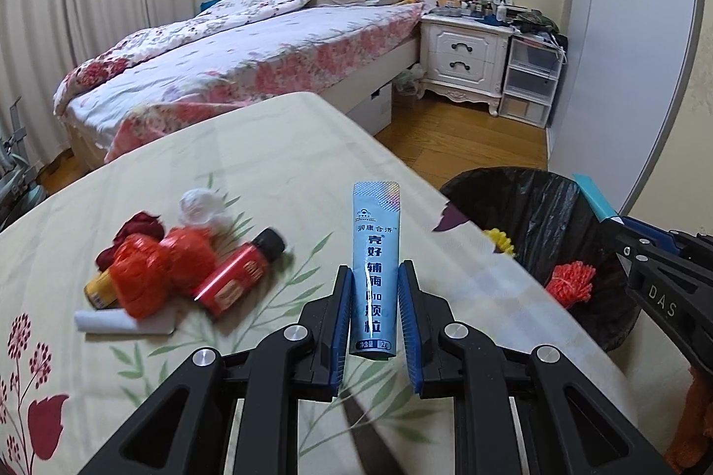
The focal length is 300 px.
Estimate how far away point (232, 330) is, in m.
0.15
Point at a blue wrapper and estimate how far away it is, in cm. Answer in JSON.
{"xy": [377, 200], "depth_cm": 14.3}
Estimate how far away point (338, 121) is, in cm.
33.4
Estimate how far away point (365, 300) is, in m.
0.11
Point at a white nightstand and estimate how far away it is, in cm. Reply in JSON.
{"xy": [462, 52], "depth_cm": 155.0}
